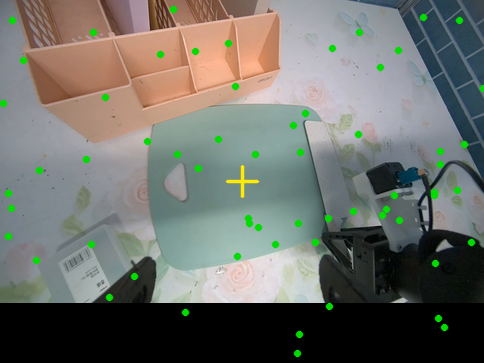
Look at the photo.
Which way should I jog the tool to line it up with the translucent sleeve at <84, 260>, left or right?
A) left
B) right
A)
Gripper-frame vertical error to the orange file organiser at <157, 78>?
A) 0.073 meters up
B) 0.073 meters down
A)
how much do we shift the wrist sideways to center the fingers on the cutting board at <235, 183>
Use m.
0.005 meters to the left.
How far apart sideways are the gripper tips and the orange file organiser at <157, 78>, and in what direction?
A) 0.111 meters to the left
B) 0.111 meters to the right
A)
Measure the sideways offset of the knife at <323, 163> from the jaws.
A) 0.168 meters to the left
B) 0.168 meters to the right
B)
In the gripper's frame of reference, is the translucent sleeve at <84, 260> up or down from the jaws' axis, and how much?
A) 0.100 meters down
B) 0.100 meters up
A)
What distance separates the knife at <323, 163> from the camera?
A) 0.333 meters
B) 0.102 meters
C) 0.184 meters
A)
